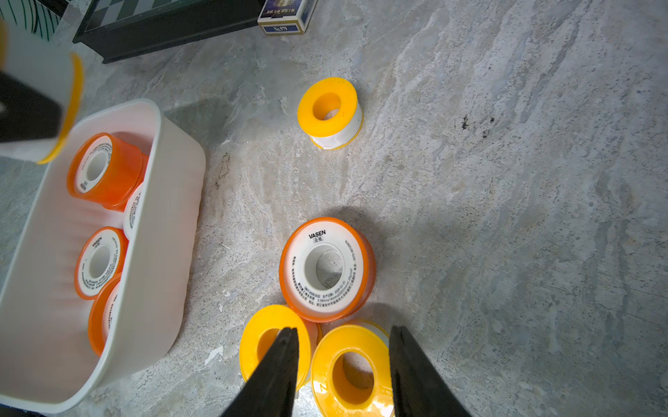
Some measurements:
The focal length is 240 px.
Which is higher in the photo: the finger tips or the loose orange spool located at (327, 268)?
the loose orange spool located at (327, 268)
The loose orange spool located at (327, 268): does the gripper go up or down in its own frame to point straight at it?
down
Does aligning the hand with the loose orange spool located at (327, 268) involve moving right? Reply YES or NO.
NO
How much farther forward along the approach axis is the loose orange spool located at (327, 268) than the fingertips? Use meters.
0.086 meters
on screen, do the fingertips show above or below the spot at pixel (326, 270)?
below
